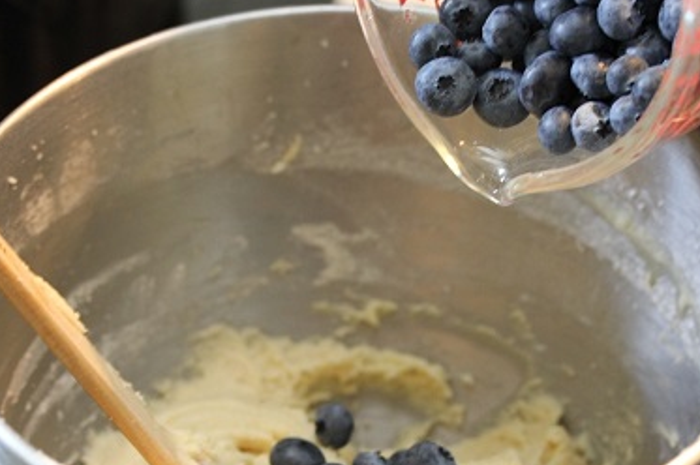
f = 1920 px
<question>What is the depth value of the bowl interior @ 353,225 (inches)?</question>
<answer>Around 22.4 in.</answer>
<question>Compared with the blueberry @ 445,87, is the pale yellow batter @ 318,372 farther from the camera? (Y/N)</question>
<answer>Y</answer>
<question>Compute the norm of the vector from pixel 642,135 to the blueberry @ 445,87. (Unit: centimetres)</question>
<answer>I'd say 5.3 cm.</answer>
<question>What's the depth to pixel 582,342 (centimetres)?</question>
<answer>Depth: 55.5 cm.</answer>
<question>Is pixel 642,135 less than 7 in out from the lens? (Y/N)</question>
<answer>N</answer>
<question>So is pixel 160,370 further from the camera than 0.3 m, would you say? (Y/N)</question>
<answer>Y</answer>
